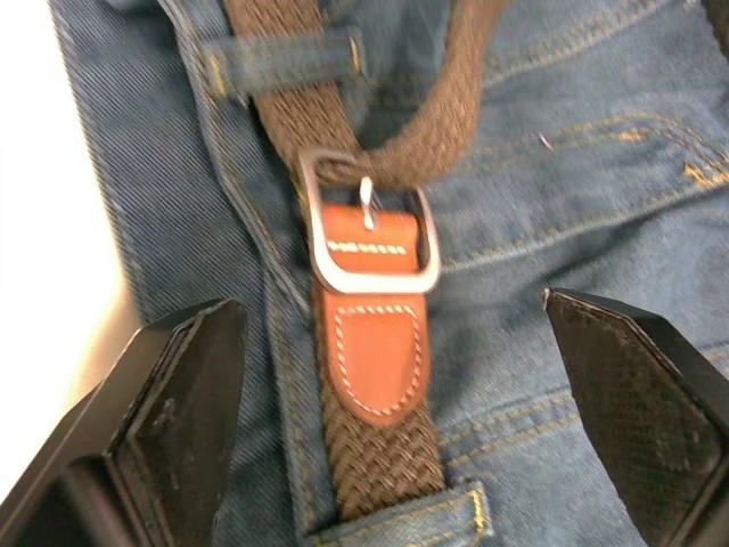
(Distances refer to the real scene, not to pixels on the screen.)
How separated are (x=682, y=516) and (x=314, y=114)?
11.4 centimetres

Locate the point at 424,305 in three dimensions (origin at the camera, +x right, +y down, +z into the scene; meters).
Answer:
(0.015, 0.009, 0.116)

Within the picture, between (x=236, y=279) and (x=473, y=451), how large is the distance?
77mm

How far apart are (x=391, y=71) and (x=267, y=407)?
10.6cm

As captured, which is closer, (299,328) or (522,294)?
(299,328)

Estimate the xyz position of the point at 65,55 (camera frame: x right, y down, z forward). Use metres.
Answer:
(-0.088, -0.063, 0.129)

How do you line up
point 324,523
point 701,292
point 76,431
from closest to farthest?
point 76,431
point 324,523
point 701,292

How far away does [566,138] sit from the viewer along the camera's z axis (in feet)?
0.508

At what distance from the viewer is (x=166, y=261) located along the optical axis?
11.8 centimetres

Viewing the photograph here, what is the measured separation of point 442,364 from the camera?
0.120m

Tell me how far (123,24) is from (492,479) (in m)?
0.165

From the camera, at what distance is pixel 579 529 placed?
12.4cm

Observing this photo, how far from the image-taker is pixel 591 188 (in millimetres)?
149

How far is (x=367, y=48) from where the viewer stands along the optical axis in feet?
0.452

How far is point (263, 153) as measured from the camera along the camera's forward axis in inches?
4.80

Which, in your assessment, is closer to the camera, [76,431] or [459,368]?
[76,431]

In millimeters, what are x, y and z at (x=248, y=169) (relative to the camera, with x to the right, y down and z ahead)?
(-31, -27, 120)

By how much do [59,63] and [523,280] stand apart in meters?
0.151

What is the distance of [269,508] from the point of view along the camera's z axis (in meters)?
0.104

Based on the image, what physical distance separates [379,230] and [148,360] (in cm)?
6.4

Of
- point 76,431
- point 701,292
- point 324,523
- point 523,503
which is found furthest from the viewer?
point 701,292

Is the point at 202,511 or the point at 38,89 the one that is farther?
the point at 38,89

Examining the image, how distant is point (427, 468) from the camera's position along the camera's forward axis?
0.107 m
